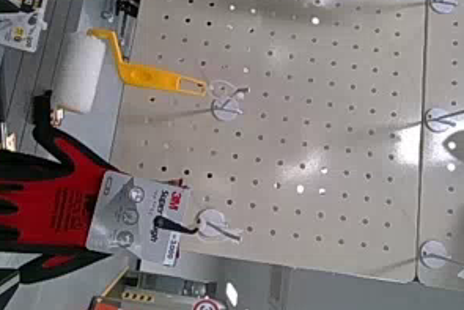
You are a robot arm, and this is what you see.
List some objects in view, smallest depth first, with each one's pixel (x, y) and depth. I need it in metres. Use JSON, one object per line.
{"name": "yellow handle paint roller", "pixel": [84, 54], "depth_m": 0.350}
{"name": "metal pegboard hook", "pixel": [211, 225], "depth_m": 0.413}
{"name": "metal pegboard hook", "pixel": [225, 107], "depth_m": 0.440}

